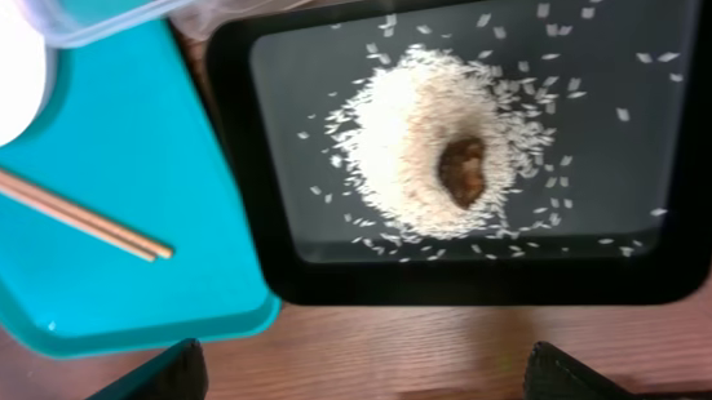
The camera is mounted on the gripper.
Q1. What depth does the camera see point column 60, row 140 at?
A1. Point column 60, row 140 sits about 13 in away.

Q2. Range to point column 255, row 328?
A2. About 14 in.

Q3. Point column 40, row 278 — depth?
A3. It's roughly 15 in from the lens.

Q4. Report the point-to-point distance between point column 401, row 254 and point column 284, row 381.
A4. Estimated: 7 in.

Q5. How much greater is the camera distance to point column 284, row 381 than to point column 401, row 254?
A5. 3 in.

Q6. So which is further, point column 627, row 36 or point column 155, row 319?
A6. That would be point column 155, row 319.

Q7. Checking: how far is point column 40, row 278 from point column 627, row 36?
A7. Straight line: 20 in.

